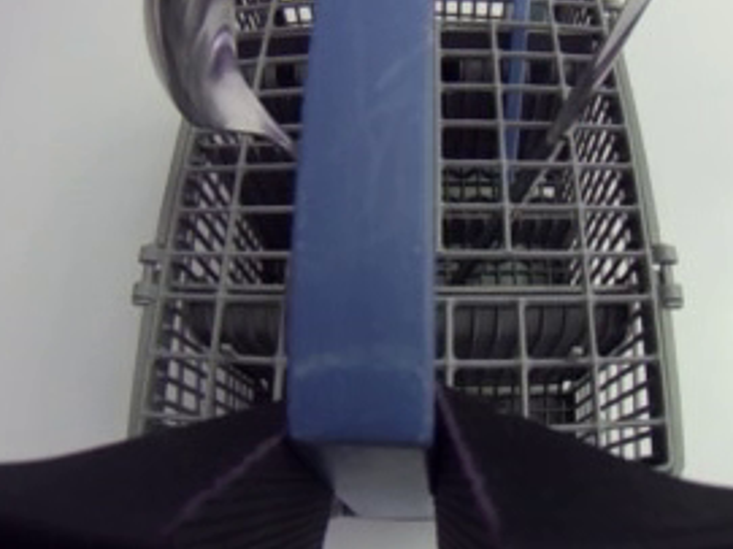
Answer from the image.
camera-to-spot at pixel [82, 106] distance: 14.2 inches
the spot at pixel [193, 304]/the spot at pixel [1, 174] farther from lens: the spot at pixel [1, 174]
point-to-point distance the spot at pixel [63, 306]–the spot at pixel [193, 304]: 6.9 inches
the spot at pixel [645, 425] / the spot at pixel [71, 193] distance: 12.7 inches
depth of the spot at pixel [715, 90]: 12.5 inches
